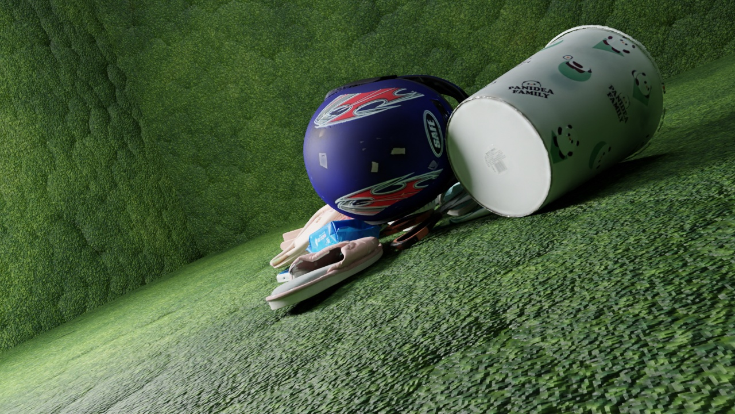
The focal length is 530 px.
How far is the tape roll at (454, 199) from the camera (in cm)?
99.2
